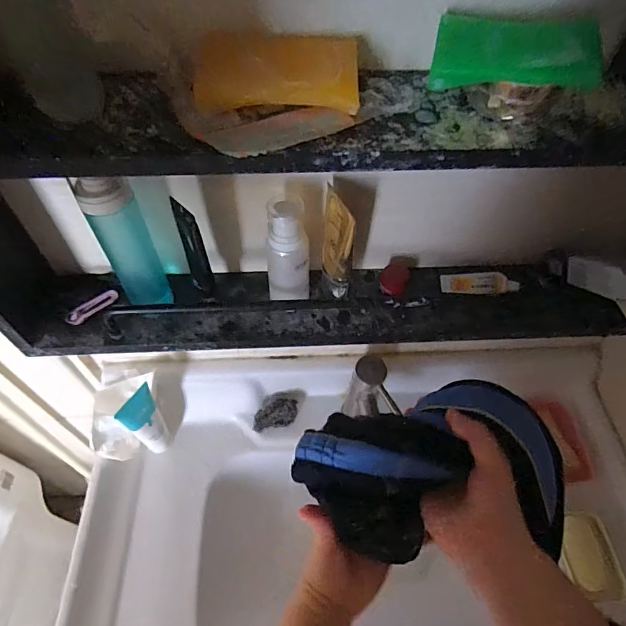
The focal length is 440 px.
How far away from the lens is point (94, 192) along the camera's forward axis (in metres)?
0.36

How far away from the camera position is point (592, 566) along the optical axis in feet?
1.98

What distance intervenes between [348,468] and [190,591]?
413mm

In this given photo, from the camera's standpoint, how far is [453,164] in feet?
0.98

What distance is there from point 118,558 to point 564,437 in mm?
707

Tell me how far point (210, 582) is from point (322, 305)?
43.0cm

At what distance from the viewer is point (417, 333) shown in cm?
47.8

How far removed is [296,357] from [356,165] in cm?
47.3

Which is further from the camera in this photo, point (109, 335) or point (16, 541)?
point (16, 541)

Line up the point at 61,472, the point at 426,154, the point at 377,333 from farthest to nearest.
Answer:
the point at 61,472, the point at 377,333, the point at 426,154

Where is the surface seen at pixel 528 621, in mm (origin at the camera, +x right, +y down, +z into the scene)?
(140, 200, 283)

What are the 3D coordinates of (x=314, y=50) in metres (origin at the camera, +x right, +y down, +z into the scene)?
(0.001, -0.179, 0.298)

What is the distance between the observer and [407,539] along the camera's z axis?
352 mm

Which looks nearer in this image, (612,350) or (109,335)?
(109,335)

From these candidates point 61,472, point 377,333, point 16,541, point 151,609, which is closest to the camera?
point 377,333

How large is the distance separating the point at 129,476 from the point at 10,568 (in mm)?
592

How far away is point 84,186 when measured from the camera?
1.169 feet

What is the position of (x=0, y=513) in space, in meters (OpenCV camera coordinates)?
(-0.650, 0.418, 0.908)

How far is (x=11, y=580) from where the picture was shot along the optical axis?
986 millimetres

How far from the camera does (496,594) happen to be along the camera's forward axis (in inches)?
11.67

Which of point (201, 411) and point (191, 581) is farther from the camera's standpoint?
point (201, 411)

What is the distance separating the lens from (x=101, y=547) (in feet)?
1.98

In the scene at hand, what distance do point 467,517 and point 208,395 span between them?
48.8 centimetres
